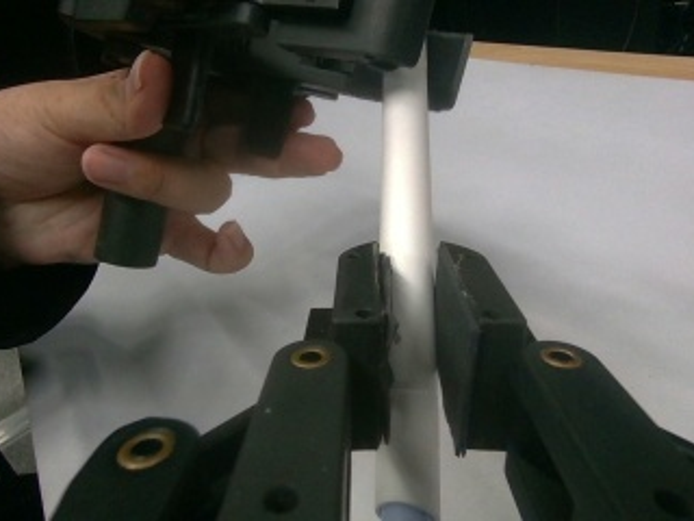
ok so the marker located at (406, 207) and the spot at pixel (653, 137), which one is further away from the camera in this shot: spot at pixel (653, 137)
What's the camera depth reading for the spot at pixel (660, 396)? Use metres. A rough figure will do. 0.18
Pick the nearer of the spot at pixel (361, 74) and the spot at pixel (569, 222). spot at pixel (361, 74)
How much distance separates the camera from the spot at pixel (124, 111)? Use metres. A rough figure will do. 0.16
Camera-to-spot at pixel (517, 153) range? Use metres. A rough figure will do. 0.34
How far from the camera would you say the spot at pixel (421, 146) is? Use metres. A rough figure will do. 0.10
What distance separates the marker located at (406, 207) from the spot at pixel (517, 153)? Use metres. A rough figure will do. 0.28
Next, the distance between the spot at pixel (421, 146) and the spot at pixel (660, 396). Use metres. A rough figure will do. 0.15
